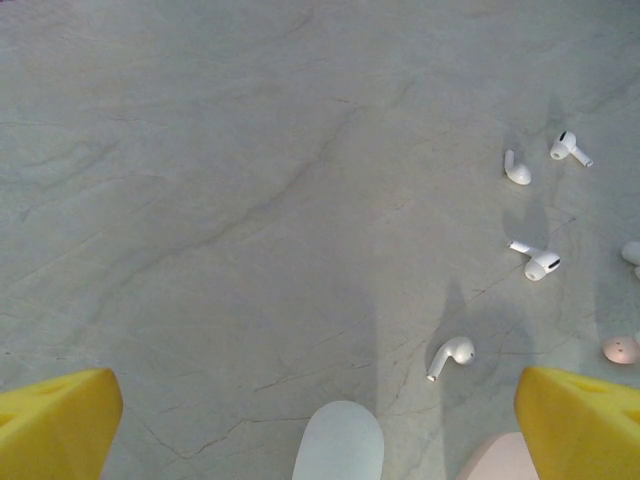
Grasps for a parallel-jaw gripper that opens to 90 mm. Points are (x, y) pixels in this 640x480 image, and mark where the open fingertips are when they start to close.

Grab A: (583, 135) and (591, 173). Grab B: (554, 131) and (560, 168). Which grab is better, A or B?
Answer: B

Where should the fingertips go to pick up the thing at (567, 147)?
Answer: [[558, 123], [570, 179]]

